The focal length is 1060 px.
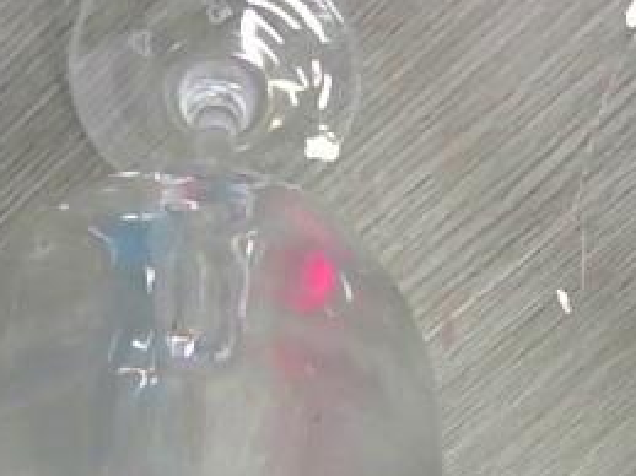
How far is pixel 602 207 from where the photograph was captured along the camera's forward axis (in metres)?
0.297

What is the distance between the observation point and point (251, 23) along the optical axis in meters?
0.273

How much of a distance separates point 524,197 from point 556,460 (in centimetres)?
8.5

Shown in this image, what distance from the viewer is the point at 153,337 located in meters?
0.134

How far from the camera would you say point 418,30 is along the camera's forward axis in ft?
0.912

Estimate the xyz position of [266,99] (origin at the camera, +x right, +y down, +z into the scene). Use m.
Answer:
(-0.012, -0.034, 0.278)

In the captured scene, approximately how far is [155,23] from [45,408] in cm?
15.5

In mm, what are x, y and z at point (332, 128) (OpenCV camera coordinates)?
(5, -28, 282)

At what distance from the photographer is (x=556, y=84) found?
28.6cm

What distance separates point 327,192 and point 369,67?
1.34 inches

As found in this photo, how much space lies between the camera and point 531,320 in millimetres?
304

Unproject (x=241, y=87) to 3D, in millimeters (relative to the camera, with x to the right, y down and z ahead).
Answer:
(-18, -37, 276)

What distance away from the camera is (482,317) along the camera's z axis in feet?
0.990

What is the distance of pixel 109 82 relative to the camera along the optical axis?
10.72 inches

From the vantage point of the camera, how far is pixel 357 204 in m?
0.288
